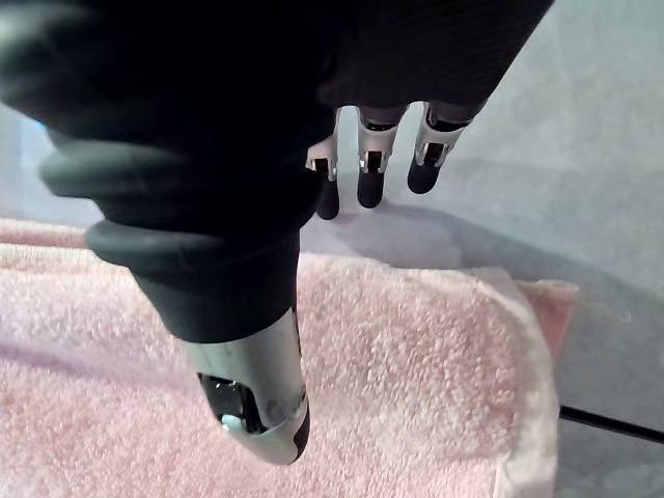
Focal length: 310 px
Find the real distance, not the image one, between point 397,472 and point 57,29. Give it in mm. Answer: 178mm
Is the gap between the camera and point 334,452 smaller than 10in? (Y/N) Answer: Y
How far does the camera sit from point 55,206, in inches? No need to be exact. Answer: 6in
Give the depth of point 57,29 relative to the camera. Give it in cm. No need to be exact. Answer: 3cm
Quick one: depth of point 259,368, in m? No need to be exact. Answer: 0.06m
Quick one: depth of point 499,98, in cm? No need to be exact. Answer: 14cm
